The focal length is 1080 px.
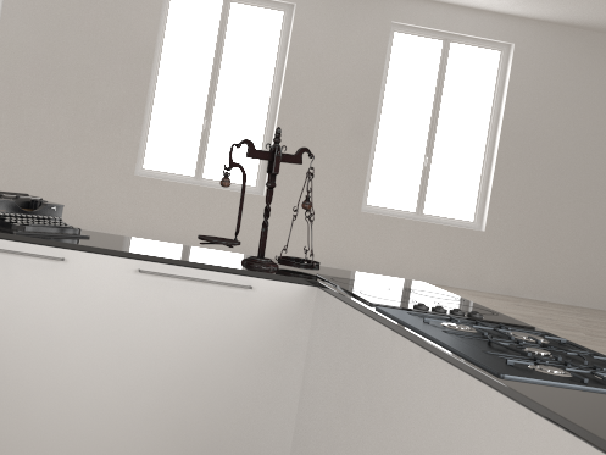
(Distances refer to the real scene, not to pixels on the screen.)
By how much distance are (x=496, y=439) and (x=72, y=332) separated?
1.65m

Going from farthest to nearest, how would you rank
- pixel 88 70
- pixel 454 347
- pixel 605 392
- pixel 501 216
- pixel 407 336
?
1. pixel 501 216
2. pixel 88 70
3. pixel 407 336
4. pixel 454 347
5. pixel 605 392

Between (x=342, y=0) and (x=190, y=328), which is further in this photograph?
(x=342, y=0)

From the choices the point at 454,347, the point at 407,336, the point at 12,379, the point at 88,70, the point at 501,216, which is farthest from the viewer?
the point at 501,216

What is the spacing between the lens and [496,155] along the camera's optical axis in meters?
15.3

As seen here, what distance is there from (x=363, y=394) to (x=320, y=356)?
47cm

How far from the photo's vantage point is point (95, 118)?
548 inches

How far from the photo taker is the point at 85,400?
3.44 meters

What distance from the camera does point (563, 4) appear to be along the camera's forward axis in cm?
1373

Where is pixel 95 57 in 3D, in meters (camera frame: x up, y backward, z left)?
(2.22, -13.84, 2.71)

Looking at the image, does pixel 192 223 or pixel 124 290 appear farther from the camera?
pixel 192 223

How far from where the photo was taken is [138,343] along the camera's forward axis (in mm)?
3467

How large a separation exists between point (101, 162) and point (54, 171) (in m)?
0.63

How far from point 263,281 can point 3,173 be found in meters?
10.8

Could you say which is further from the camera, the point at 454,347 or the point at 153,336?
the point at 153,336

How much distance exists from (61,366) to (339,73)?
11.6 meters

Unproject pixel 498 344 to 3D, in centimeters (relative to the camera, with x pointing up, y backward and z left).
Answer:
(-28, -271, -47)

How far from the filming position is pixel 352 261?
587 inches

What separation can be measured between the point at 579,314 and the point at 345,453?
11921mm

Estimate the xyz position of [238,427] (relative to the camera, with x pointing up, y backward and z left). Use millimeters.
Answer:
(-648, -3570, 214)

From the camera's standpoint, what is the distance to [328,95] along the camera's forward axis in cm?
1462

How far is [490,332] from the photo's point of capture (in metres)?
3.01

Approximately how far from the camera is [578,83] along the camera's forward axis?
15440 millimetres
